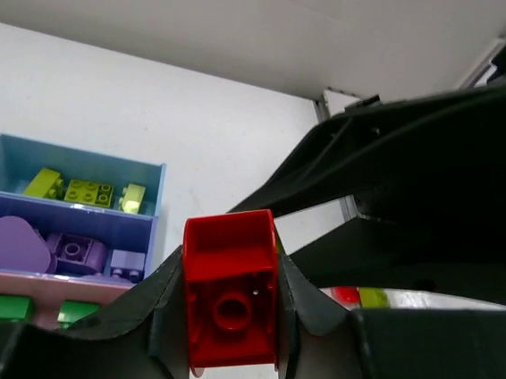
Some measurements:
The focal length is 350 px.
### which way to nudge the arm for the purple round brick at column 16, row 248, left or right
left

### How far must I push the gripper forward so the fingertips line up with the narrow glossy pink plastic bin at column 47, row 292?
5.9 centimetres

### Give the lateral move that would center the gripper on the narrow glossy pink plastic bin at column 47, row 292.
left 16.8 centimetres

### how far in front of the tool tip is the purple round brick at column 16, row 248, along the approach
9.0 centimetres

